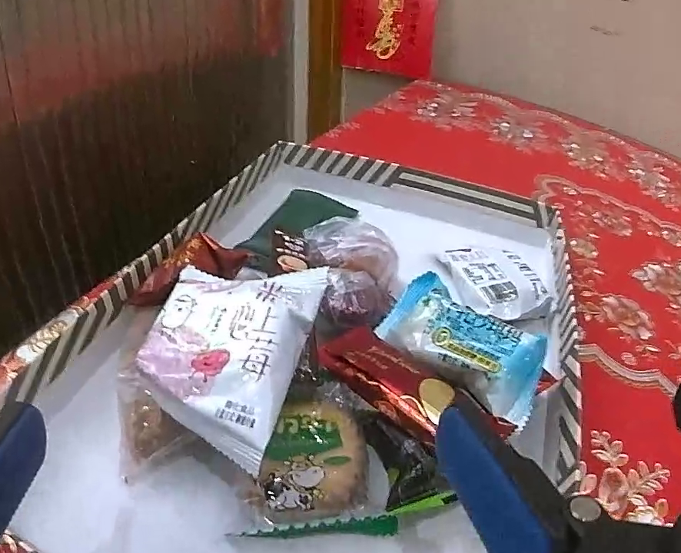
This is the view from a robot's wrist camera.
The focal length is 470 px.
How far away from the viewer does pixel (585, 54) sit?

637 millimeters

Estimate depth: pixel (117, 480).

165 millimeters

Distance of pixel (297, 35) from the lens?

730 millimeters

Is pixel (40, 132) more than 900 millimeters from where the picture was taken? Answer yes or no.

No

How far away does pixel (318, 133) sit from the point where this was shot?

856 millimeters

Find the distance between pixel (316, 346) and the camera.

200 millimeters

